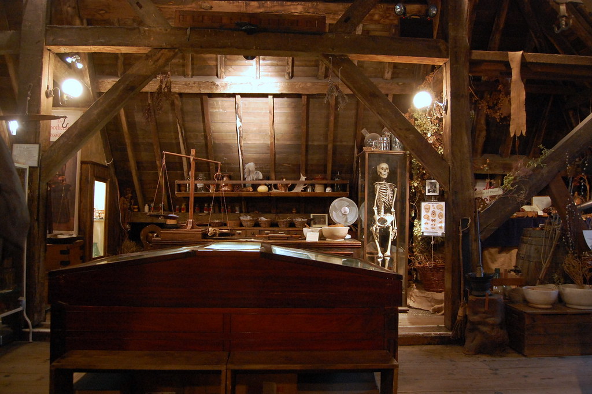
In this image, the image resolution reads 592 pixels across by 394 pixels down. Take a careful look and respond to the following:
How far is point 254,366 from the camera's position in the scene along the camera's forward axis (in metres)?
2.07

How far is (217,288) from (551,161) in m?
4.36

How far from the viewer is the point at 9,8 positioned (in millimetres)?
5445

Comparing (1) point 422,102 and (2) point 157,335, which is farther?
(1) point 422,102

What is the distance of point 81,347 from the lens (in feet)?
7.29

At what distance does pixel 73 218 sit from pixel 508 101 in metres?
7.48

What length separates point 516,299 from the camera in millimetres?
4156

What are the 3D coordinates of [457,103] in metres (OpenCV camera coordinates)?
(1.97, -1.15, 4.43)

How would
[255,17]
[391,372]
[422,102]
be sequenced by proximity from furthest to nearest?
[422,102] → [255,17] → [391,372]

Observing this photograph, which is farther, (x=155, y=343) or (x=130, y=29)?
(x=130, y=29)

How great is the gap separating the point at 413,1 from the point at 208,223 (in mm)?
5219

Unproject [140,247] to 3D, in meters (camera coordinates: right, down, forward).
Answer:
(-3.28, 1.07, 7.61)

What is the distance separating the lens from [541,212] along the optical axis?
21.2 ft

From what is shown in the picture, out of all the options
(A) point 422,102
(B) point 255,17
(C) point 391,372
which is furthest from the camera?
(A) point 422,102

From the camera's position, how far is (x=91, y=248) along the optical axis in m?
6.52

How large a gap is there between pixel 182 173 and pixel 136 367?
5603 mm

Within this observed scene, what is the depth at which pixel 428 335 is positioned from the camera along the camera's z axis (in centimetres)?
413

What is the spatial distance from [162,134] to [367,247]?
14.3 feet

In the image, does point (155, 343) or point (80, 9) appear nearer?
point (155, 343)

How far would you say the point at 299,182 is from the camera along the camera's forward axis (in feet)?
22.9

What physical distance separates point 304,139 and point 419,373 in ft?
14.9

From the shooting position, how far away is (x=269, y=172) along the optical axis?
7348 millimetres

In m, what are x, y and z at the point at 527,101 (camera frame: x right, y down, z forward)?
(4.46, -1.84, 6.96)
